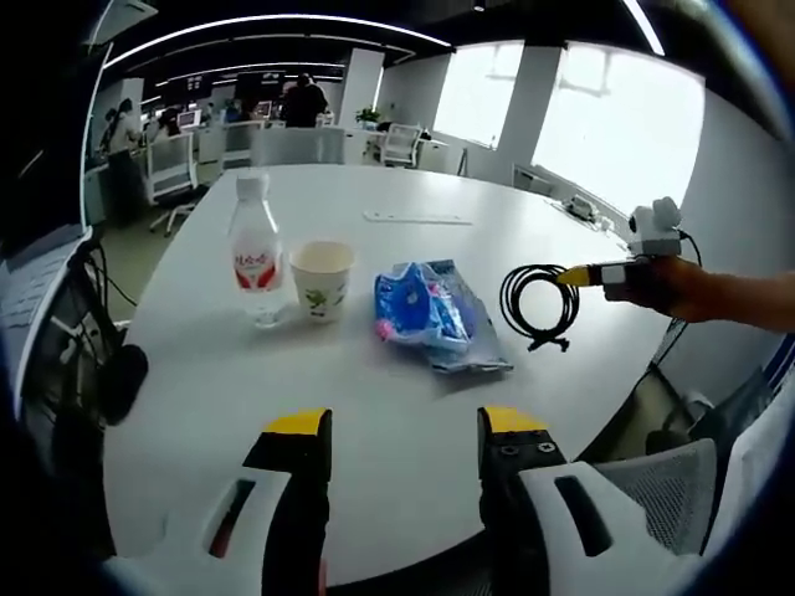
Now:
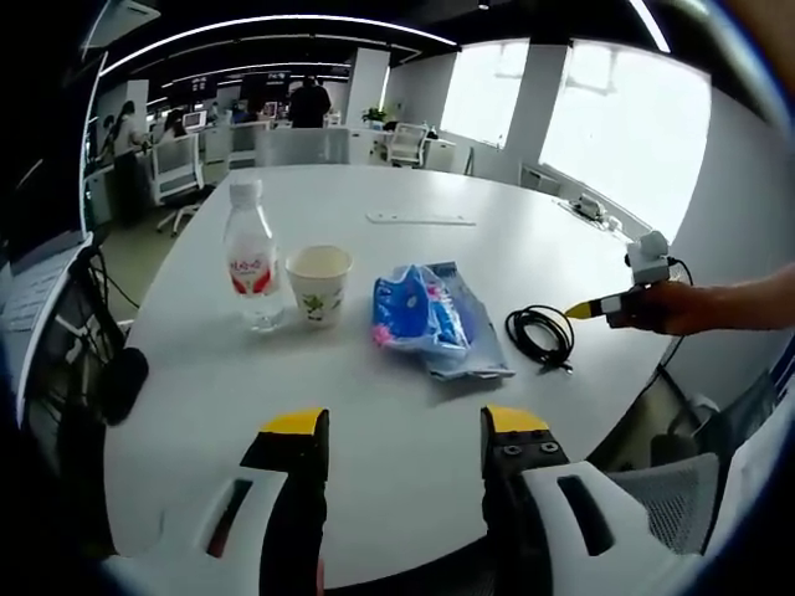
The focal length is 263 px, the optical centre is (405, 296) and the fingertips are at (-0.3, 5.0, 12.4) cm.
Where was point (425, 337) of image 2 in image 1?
[428, 330]
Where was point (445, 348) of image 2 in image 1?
[447, 341]
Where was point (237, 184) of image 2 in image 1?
[244, 178]
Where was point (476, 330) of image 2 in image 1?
[475, 325]
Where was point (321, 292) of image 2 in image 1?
[324, 287]
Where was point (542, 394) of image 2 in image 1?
[541, 385]
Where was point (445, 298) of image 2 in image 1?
[444, 295]
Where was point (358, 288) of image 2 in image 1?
[358, 285]
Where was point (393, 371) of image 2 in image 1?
[396, 365]
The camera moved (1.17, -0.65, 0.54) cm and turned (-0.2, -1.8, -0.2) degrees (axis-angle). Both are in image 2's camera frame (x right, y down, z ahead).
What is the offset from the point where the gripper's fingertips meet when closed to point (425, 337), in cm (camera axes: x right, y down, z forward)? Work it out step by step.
Same point in image 1: (428, 330)
Lens distortion: small
With the camera's turn undone = (428, 330) rotated by (0.2, 1.8, 0.2) degrees = (436, 329)
Shift in x = 436 - 425 = 11 px
Pixels from centre = 436 - 405 = 31 px
Depth = (focal length * move right - pixels from centre * move ahead) / shift = (263 * 1.17 - 31 * 0.54) / 11 = (307.71 - 16.74) / 11 = 290.97 / 11 = 26.5 cm
Right of the camera = (x - centre x) * depth / focal length = (425 - 405) * 26.5 / 263 = 2.0 cm
Down from the camera = (y - centre y) * depth / focal length = (337 - 296) * 26.5 / 263 = 4.1 cm
From the fingertips = (right, down, depth) - fingertips = (2.0, 4.1, 26.5) - (-0.3, 5.0, 12.4) = (2.3, -0.9, 14.1) cm
Between the fingers? no
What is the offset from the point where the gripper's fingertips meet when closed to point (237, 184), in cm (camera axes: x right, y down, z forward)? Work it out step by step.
Same point in image 1: (244, 178)
Lens distortion: too large to triangulate
Depth ~ 17.8 cm
Right of the camera ~ -14.4 cm
Down from the camera ~ -9.6 cm
From the fingertips = (right, down, depth) - fingertips = (-14.4, -9.6, 17.8) - (-0.3, 5.0, 12.4) = (-14.1, -14.6, 5.4) cm
Between the fingers? no
